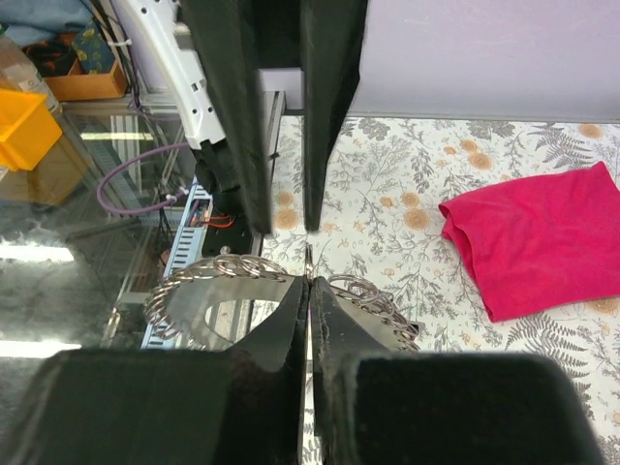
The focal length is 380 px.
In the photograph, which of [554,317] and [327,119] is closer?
[327,119]

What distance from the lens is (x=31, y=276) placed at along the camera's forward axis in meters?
0.538

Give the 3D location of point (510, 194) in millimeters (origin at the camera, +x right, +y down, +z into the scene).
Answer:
(308, -67, 590)

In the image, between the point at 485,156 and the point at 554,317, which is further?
the point at 485,156

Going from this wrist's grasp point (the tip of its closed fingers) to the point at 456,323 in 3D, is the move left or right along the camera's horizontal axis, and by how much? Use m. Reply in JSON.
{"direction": "right", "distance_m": 0.186}

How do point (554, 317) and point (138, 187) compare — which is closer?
point (554, 317)

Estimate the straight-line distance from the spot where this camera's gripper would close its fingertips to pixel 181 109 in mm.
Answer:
377

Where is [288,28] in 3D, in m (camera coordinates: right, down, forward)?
(-0.010, -0.080, 0.145)

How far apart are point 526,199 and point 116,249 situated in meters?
0.629

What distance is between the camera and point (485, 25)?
647mm

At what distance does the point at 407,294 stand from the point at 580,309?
22.9 cm

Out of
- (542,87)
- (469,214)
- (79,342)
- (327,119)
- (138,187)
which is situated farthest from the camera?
(542,87)

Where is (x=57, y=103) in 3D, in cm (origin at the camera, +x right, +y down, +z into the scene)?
(-49.5, -25.9, 72.5)

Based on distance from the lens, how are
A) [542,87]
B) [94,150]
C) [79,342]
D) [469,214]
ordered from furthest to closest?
[542,87] > [94,150] > [469,214] > [79,342]

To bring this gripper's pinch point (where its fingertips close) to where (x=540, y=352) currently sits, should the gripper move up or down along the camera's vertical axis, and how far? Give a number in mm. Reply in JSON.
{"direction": "down", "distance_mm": 125}

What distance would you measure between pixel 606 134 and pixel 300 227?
60.0 cm

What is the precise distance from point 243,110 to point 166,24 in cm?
36.7

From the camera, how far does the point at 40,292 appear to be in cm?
52.3

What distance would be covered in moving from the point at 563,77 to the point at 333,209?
527mm

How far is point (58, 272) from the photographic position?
1.777 feet

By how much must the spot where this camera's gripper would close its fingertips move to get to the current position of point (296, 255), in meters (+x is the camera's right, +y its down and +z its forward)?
(-0.023, 0.008, 0.403)

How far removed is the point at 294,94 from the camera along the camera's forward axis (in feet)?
2.564

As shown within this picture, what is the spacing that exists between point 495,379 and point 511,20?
78.3 cm

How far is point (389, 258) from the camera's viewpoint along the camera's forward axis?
0.548m

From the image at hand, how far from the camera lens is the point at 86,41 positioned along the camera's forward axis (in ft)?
2.501

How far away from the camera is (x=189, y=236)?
1.881ft

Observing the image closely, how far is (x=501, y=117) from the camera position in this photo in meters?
0.757
